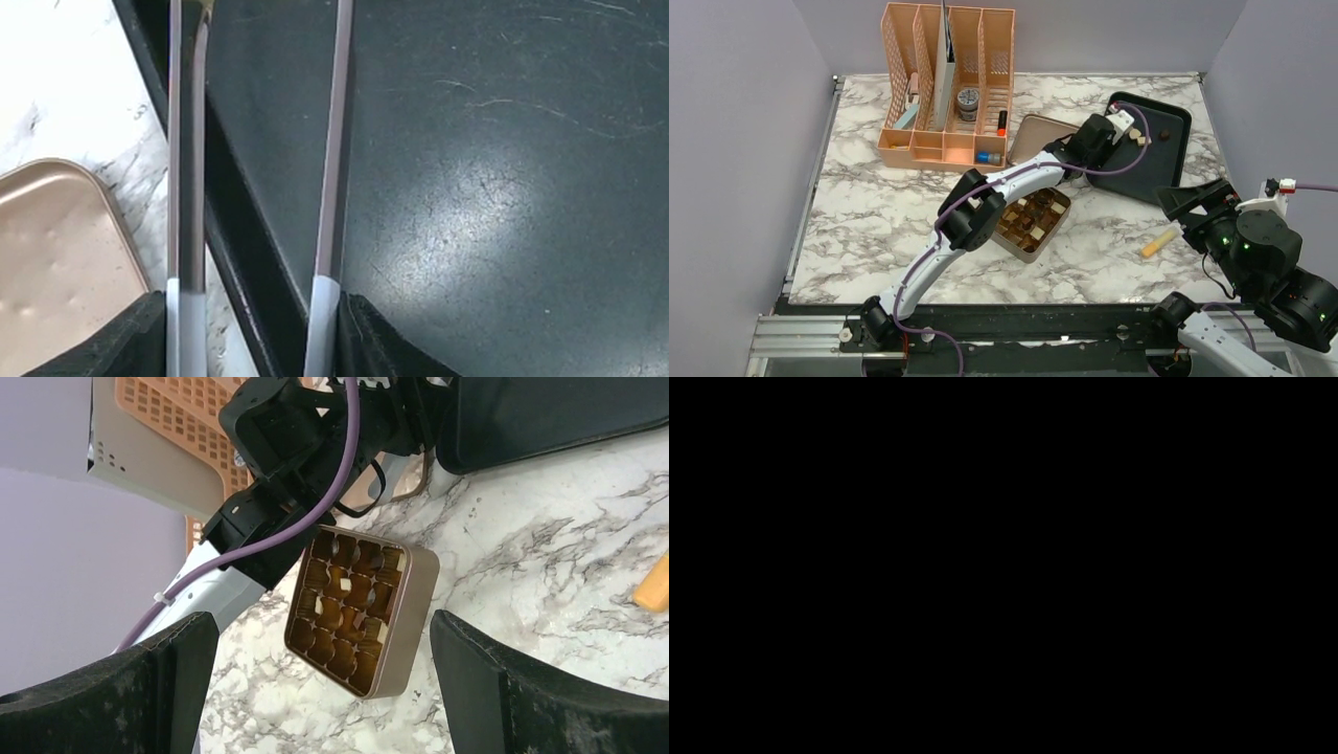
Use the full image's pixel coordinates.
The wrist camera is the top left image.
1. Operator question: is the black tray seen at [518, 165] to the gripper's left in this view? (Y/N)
N
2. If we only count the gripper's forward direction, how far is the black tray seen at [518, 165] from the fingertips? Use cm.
5.6
